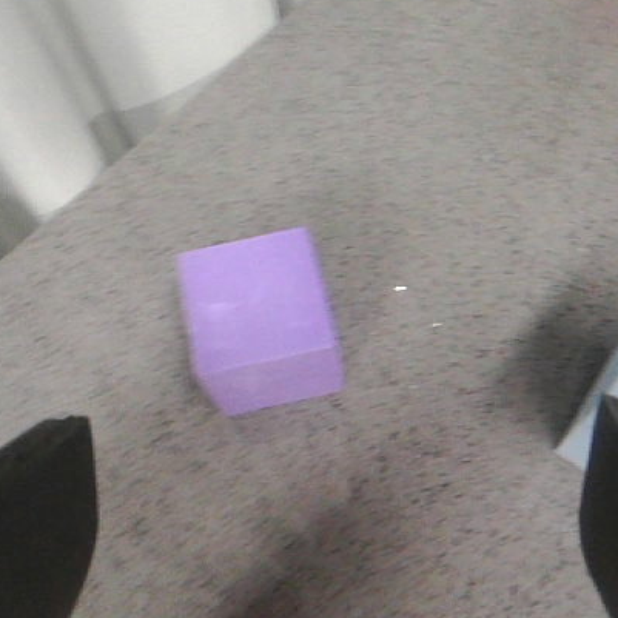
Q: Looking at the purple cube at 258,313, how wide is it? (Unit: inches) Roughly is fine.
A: 2
